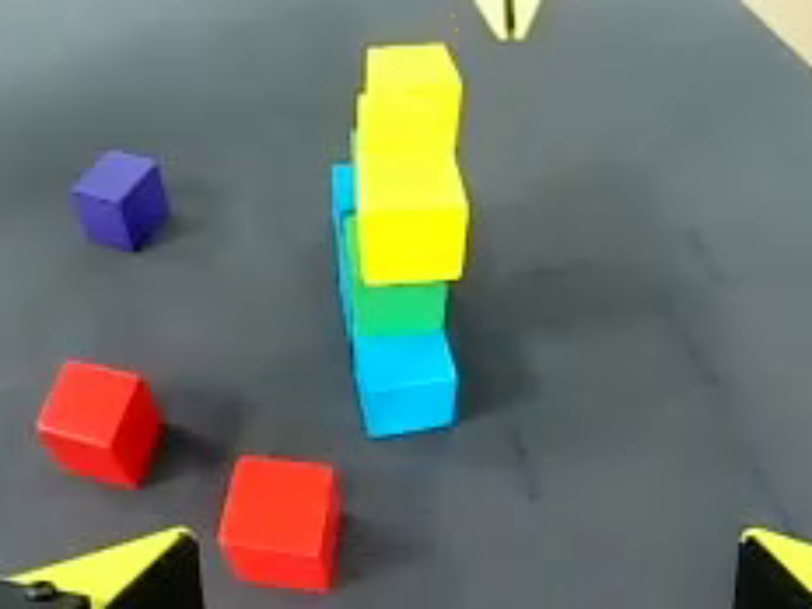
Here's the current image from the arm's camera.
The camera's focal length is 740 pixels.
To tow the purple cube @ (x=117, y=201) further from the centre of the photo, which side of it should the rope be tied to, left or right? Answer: Left
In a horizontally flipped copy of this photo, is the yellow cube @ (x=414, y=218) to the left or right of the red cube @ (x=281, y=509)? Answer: Left
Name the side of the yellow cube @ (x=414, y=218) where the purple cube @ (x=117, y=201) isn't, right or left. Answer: Right
